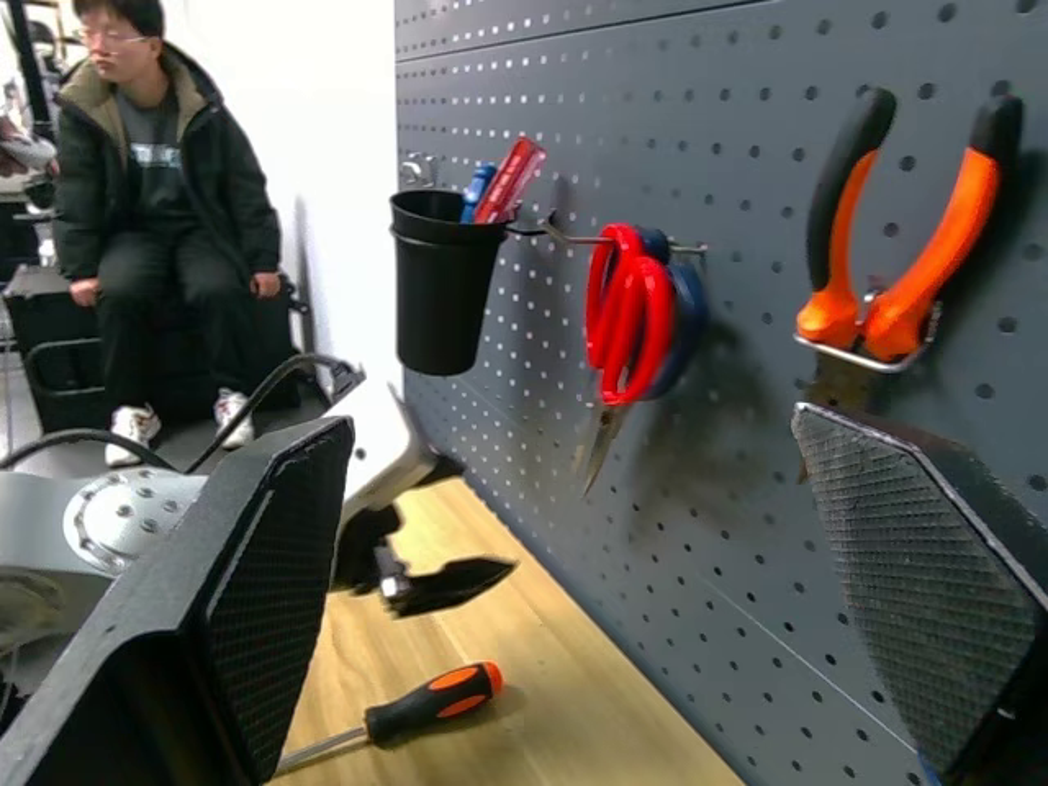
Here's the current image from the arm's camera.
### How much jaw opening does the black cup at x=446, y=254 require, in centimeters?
6.3 cm

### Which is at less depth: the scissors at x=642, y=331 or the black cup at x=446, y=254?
the scissors

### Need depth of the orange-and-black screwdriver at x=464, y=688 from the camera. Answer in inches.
15.9 in

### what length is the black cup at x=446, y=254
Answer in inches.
5.4 in

